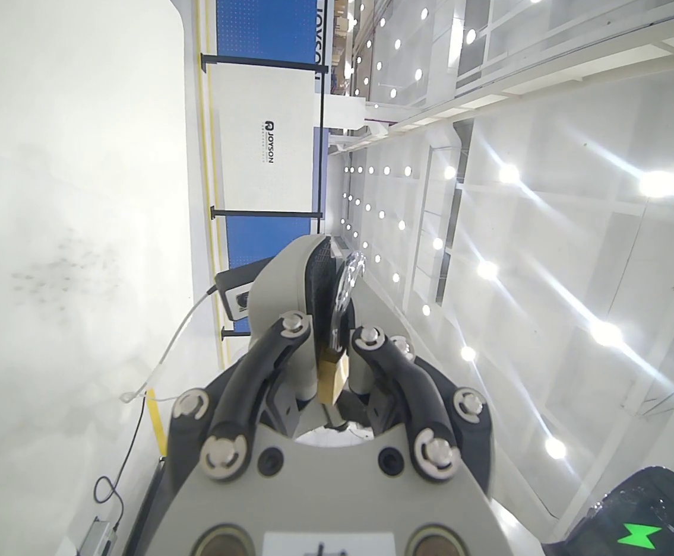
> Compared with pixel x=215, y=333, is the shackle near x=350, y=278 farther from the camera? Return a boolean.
False
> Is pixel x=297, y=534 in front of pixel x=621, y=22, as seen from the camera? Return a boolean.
True
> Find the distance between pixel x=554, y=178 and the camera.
328cm
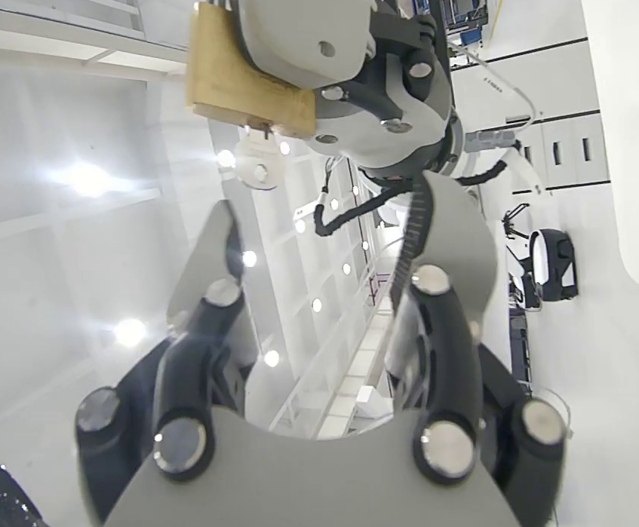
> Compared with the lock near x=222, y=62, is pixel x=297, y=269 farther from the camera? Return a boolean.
True
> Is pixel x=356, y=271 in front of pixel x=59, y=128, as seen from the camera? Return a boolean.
False
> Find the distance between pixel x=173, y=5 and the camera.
344cm
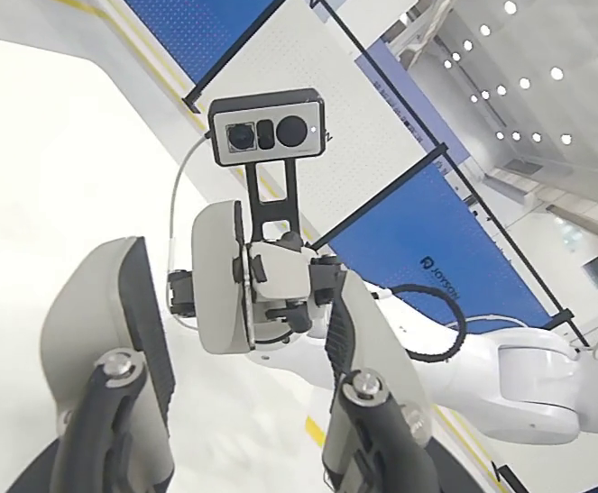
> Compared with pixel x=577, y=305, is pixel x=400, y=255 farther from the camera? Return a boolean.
False
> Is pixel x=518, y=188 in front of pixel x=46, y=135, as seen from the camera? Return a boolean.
False
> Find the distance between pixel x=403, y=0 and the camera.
514cm
